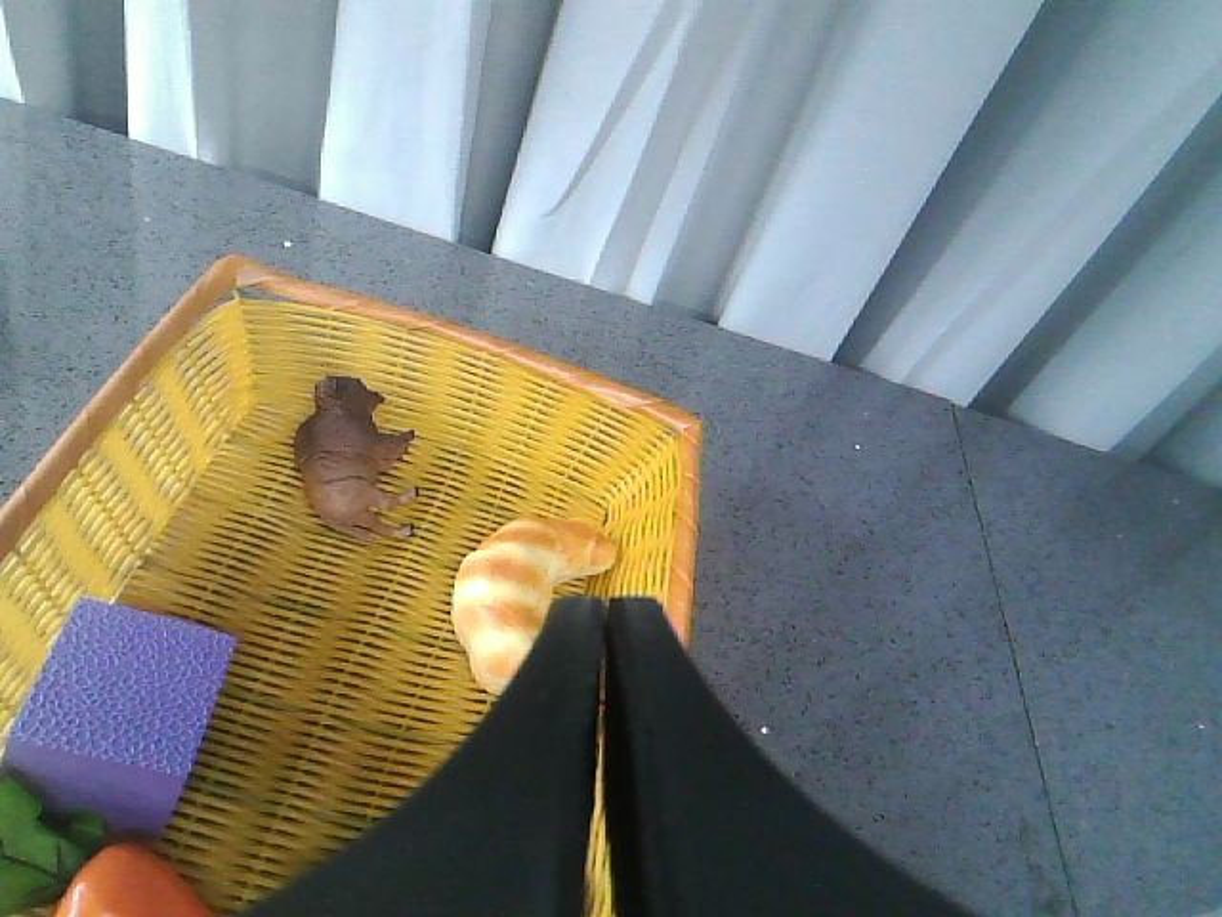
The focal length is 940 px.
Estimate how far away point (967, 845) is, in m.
0.495
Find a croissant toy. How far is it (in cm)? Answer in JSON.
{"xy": [506, 577], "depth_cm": 46.0}
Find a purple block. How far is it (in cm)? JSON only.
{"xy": [111, 721], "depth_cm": 33.7}
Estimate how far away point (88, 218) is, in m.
0.609
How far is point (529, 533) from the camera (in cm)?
48.5
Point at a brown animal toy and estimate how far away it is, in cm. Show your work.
Location: (340, 449)
Endpoints: (349, 377), (360, 537)
Size in pixels = √((360 − 349)² + (537 − 377)²) = 160 px
True size ≈ 8.9 cm
Depth = focal length × true size / size in pixels = 940 × 8.9 / 160 = 52.3 cm
